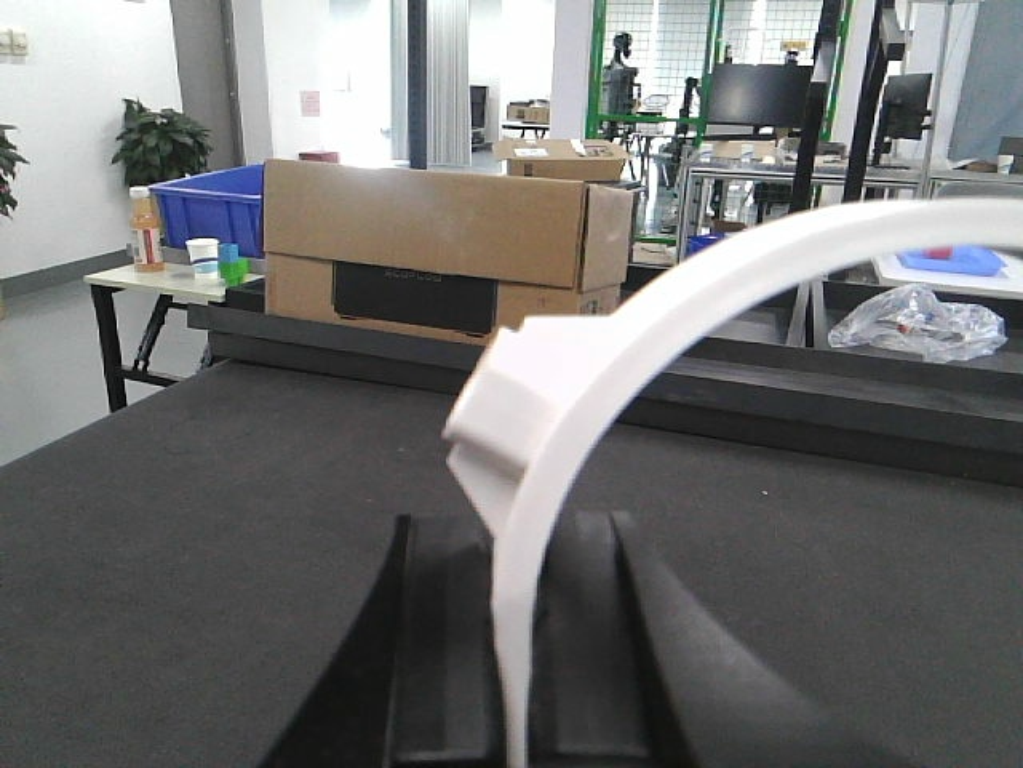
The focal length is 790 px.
Operator: If you cut the picture in two and binned the half without the blue bin at (218, 204), which half, left or right, did you bin?
Robot: right
Operator: Which side edge, right or left, could the plastic bag at (903, 319) reach only after the longer sideways trip?
Robot: left
Operator: Moving the blue bin at (218, 204) which way, left or right, would make it more off-centre in the picture?
Robot: left
